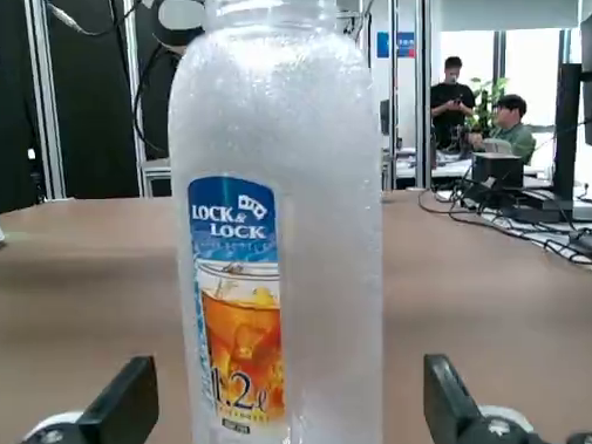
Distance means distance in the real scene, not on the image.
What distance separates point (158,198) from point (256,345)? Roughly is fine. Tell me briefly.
distance from point (158,198) to point (256,345) is roughly 1357 millimeters
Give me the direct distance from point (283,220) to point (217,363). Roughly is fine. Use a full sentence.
Measured in 3D, the distance from point (283,220) to point (217,363) is 62 millimeters.
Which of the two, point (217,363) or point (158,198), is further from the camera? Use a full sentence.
Of point (217,363) and point (158,198), the more distant from the viewpoint is point (158,198).
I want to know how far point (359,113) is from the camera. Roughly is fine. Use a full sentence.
Seen from the camera, point (359,113) lies at a depth of 169 millimeters.
